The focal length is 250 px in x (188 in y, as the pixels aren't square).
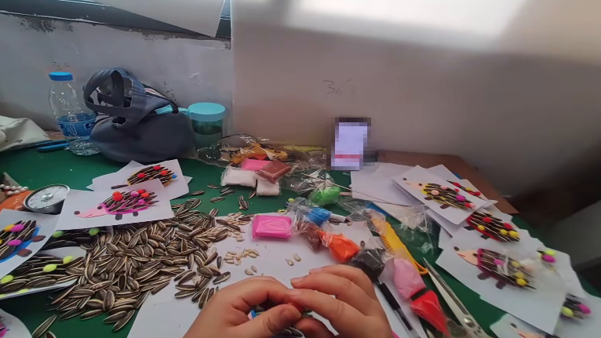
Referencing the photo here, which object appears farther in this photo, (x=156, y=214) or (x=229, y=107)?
(x=229, y=107)

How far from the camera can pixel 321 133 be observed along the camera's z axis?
2.034ft

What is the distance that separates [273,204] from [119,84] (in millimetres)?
440

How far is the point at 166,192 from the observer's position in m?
0.46

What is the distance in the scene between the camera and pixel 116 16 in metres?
0.36

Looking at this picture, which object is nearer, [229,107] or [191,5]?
[191,5]

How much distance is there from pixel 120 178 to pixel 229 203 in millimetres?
215

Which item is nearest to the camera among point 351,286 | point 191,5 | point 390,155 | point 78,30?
point 351,286

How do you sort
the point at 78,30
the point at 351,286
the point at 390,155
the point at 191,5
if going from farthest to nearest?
the point at 390,155
the point at 78,30
the point at 191,5
the point at 351,286

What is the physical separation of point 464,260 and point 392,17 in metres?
0.55

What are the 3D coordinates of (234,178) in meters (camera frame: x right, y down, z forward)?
(-0.135, 0.024, 0.514)

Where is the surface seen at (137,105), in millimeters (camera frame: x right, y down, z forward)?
(-299, -154, 422)

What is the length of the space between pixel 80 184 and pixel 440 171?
2.811ft

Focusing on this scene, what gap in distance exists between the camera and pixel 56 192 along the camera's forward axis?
0.41m

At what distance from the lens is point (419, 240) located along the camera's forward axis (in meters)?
0.49

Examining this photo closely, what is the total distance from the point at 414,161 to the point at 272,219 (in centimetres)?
43.2

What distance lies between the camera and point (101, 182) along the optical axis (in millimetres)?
450

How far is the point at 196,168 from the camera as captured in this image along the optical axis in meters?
0.50

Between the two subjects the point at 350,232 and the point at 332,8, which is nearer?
the point at 332,8

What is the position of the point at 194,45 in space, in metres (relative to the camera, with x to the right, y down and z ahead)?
(-0.199, -0.309, 0.416)

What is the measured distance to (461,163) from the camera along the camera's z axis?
686 mm

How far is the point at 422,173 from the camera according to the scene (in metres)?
0.58

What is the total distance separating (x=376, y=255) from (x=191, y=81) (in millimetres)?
545
